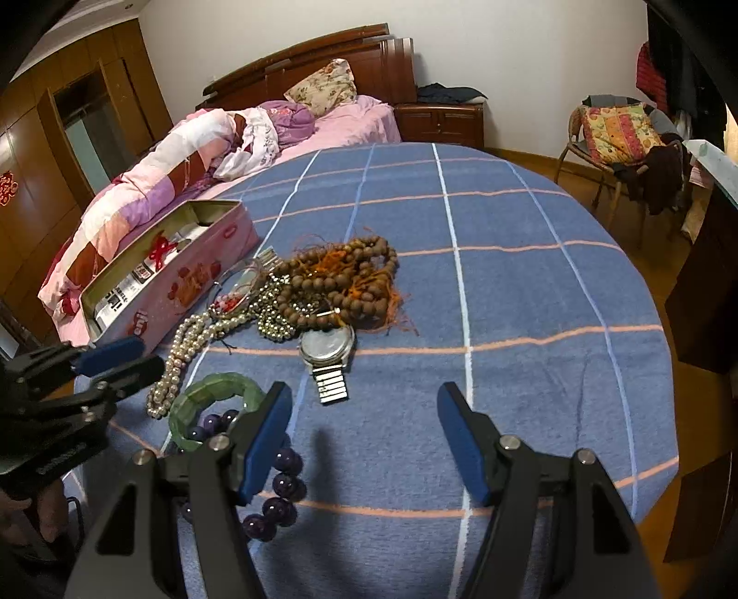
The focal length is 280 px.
Operator: How far is the wristwatch near x=327, y=349 from where the picture was taken (inches)?
Robot: Roughly 6.2 inches.
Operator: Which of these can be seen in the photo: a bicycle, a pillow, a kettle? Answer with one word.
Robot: Pillow
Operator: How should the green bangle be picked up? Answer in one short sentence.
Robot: Grip it gently by its rim, as it could crack if squeezed or dropped.
Operator: Determine whether the tablecloth near x=507, y=295 is located at a distance greater than 10 inches from the camera. (Y/N)
Robot: N.
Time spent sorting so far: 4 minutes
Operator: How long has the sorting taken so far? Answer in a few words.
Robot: 4 minutes
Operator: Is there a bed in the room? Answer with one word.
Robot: Yes
